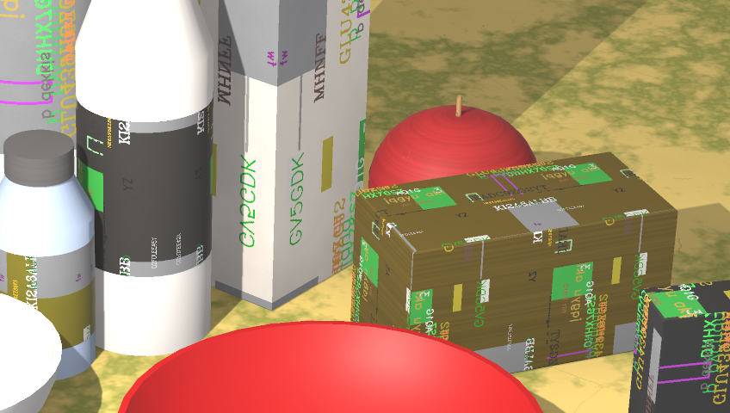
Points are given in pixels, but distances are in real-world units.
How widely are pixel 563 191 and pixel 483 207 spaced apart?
41 mm

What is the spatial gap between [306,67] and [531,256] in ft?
0.44

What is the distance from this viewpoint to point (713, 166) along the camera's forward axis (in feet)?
4.47

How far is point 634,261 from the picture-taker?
1162 mm

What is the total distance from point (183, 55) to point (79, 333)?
133mm

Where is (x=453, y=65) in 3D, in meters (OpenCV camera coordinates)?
(0.050, -0.079, 1.470)

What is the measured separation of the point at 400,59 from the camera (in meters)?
1.48

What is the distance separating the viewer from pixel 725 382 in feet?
3.51

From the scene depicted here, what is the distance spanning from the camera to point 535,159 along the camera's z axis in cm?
123.6

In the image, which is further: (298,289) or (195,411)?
(298,289)

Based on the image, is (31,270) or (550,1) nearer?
(31,270)

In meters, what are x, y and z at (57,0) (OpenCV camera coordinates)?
(-0.144, -0.097, 1.221)

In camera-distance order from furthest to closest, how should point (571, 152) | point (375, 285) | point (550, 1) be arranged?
point (550, 1), point (571, 152), point (375, 285)

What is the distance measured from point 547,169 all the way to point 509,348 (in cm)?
9.0

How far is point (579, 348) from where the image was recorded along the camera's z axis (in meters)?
1.17

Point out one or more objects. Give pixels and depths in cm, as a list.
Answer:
- box (515, 259): 113.5 cm

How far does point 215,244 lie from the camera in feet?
3.98

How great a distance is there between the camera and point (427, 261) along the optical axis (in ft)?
3.66
